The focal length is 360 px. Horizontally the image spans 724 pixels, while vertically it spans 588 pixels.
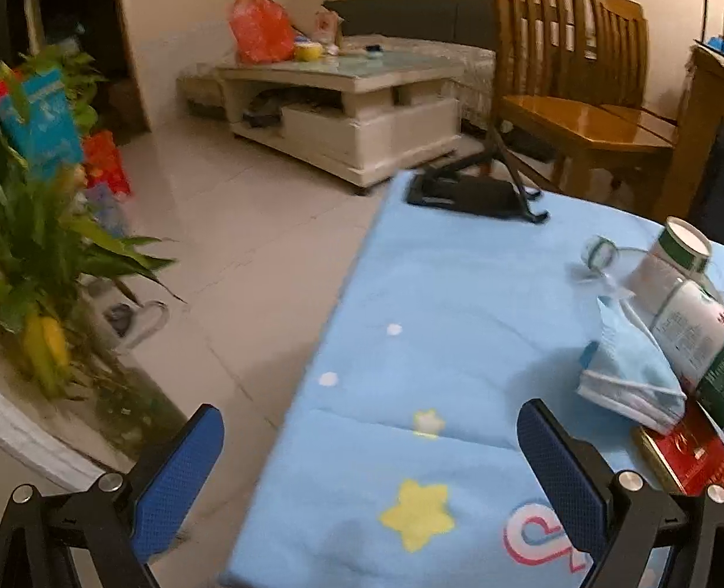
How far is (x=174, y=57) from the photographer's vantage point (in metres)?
2.202

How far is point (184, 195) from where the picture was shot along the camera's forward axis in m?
1.449

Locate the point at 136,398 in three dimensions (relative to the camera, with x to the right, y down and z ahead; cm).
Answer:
(-39.5, 17.9, 52.1)

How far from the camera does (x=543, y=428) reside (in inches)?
3.48

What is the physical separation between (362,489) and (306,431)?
48mm

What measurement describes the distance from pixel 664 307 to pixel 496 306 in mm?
127

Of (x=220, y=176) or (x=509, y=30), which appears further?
(x=220, y=176)

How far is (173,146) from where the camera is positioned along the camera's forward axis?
2026 mm

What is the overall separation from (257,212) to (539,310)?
1.176 metres

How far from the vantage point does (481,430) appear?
18.9cm

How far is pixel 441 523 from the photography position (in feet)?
0.501

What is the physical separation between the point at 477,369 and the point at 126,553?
212mm

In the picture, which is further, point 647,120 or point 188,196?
point 188,196

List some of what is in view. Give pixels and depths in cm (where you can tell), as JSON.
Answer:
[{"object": "mask", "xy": [630, 370], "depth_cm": 14.9}, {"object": "potted plant", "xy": [31, 253]}, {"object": "white coffee table", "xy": [354, 106], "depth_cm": 112.4}, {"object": "black folding stand", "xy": [468, 194], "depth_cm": 35.4}]

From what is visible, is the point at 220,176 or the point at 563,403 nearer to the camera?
the point at 563,403

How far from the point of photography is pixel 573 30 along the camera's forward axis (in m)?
0.803

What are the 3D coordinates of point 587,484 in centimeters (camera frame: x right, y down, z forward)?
(5.1, 4.3, 6.2)

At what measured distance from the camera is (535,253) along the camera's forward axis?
29.9 cm
